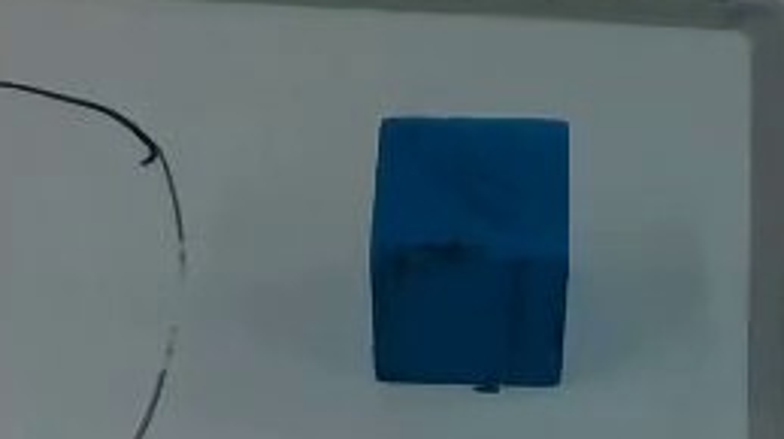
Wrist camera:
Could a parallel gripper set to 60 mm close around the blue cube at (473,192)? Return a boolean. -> True
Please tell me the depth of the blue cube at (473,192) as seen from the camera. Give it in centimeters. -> Its depth is about 45.8 cm.
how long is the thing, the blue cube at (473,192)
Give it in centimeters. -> Roughly 6.8 cm at its longest.
